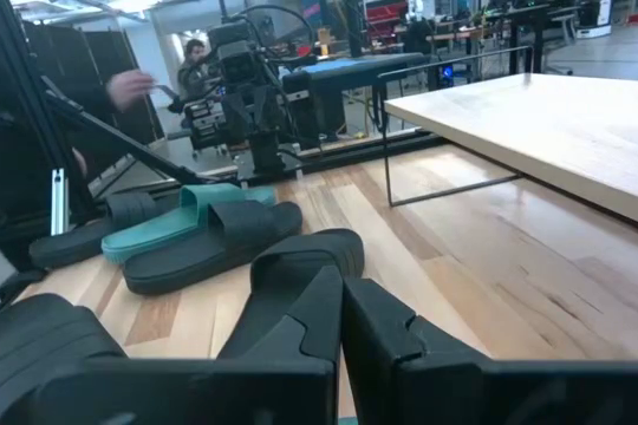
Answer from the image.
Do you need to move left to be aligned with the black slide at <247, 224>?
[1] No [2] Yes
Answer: [2]
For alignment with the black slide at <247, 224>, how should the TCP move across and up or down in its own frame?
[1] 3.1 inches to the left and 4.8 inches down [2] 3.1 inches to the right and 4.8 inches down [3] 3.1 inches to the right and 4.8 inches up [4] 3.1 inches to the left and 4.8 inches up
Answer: [1]
